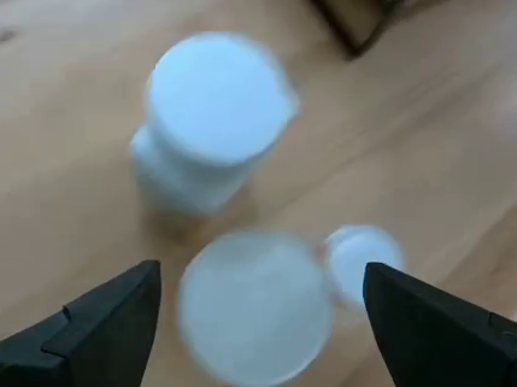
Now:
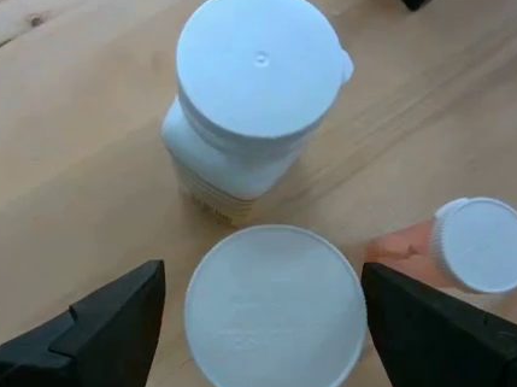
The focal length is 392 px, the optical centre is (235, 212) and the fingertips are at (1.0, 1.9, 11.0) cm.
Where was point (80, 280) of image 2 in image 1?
[42, 282]
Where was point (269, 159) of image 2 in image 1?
[224, 178]
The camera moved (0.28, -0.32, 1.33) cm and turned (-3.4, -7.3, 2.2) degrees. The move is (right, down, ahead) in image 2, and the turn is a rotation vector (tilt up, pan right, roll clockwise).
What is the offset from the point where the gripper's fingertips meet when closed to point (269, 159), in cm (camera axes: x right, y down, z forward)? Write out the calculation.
In image 1: (224, 178)
Lens distortion: small
Corrected for the turn = (224, 178) rotated by (3.4, 7.3, -2.2) degrees = (272, 154)
Disparity in y = 154 - 159 = -5 px, too small to triangulate
Depth: about 10.1 cm
Right of the camera = (x - centre x) * depth / focal length = (269 - 235) * 10.1 / 392 = 0.9 cm
Down from the camera = (y - centre y) * depth / focal length = (159 - 212) * 10.1 / 392 = -1.4 cm
Offset = (right, down, depth) - fingertips = (0.9, -1.4, 10.1) - (1.0, 1.9, 11.0) = (-0.1, -3.3, -0.9) cm
If I closed now, would that point be between the fingertips? no
